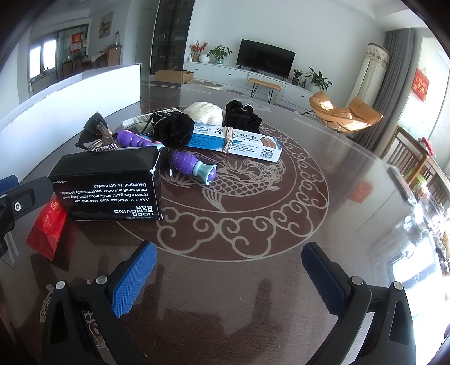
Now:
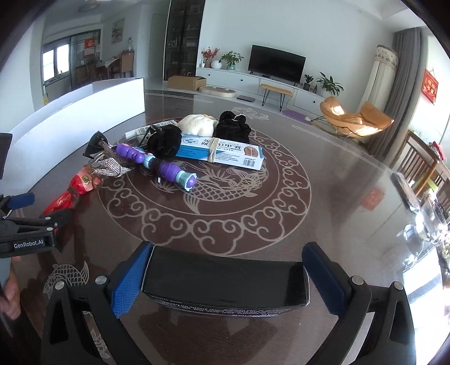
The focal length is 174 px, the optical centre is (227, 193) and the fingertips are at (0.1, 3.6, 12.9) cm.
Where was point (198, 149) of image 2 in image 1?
[212, 138]
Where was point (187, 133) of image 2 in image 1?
[196, 121]
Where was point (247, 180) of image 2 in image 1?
[267, 173]
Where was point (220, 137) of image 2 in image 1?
[232, 126]
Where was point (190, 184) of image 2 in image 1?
[211, 177]
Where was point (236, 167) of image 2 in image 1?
[253, 159]
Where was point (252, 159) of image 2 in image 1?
[270, 151]
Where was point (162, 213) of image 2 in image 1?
[181, 212]
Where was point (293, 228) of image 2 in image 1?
[320, 222]
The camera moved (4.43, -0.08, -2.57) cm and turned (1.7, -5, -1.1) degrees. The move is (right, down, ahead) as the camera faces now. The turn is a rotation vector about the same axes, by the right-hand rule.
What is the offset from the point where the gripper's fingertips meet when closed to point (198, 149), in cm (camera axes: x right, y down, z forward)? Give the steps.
Same point in image 1: (212, 138)
Lens distortion: small
With the camera's turn undone = (212, 138) rotated by (-1.7, 5, 1.1) degrees = (228, 144)
Parallax in x = 228 − 198 = 30 px
Pixels from centre = 228 − 227 = 1 px
Depth = (focal length × move right − pixels from centre × move ahead) / parallax = (174 × 4.43 − 1 × (-2.57)) / 30 = (770.82 − (-2.57)) / 30 = 773.39 / 30 = 25.8 cm
Right of the camera ≈ -4.5 cm
Down from the camera ≈ -6.8 cm
Offset = (right, down, depth) − fingertips = (-4.5, -6.8, 25.8) − (0.1, 3.6, 12.9) = (-4.6, -10.4, 12.9) cm
Would closing now pinch that exact spot? no
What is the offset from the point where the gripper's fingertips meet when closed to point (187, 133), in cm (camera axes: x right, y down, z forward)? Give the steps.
Same point in image 1: (196, 121)
Lens distortion: small
With the camera's turn undone = (196, 121) rotated by (-1.7, 5, 1.1) degrees = (213, 127)
Parallax in x = 213 − 187 = 26 px
Pixels from centre = 213 − 227 = -14 px
Depth = (focal length × move right − pixels from centre × move ahead) / parallax = (174 × 4.43 − (-14) × (-2.57)) / 26 = (770.82 − 35.98) / 26 = 734.84 / 26 = 28.3 cm
Right of the camera ≈ -7.1 cm
Down from the camera ≈ -10.4 cm
Offset = (right, down, depth) − fingertips = (-7.1, -10.4, 28.3) − (0.1, 3.6, 12.9) = (-7.2, -14.0, 15.4) cm
Would closing now pinch that exact spot? no
